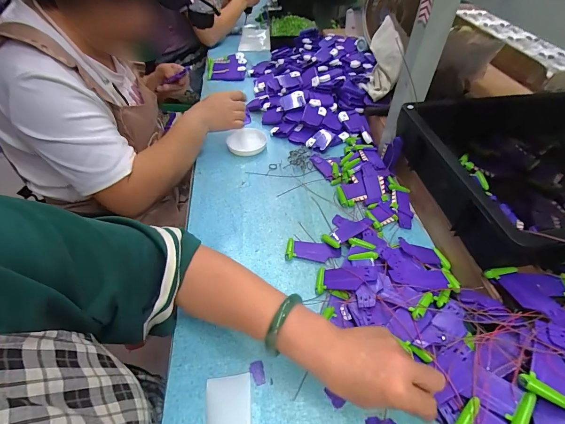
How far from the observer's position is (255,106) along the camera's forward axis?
82.0cm

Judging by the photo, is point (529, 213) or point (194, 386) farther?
point (529, 213)

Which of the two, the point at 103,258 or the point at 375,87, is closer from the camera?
the point at 103,258

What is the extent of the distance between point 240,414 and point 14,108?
22.71 inches

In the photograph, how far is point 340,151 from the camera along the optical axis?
0.684m

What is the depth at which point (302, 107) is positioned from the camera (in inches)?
29.28

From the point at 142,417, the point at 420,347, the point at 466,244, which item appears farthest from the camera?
the point at 466,244

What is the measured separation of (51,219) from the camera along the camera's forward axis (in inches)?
9.91

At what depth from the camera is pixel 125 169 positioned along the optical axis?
0.559 m

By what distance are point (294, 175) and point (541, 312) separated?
0.440 meters

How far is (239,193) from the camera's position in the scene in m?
0.606

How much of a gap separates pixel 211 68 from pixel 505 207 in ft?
3.010

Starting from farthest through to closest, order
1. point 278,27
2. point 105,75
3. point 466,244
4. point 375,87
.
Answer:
point 278,27
point 375,87
point 105,75
point 466,244

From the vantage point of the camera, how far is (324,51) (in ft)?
3.054

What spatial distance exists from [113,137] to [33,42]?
0.572 feet

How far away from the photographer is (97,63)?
589 millimetres

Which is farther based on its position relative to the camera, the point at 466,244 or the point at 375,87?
the point at 375,87

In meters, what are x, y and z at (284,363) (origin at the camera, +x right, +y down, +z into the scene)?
(0.003, 0.194, 0.386)

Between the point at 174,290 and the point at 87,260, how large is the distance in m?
0.101

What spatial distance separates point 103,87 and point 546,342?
2.562 feet

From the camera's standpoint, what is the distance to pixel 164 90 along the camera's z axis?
70.7cm

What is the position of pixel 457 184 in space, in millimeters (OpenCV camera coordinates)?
(245, -39, 421)

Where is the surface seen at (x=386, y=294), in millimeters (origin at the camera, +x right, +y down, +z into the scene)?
(141, 112, 406)
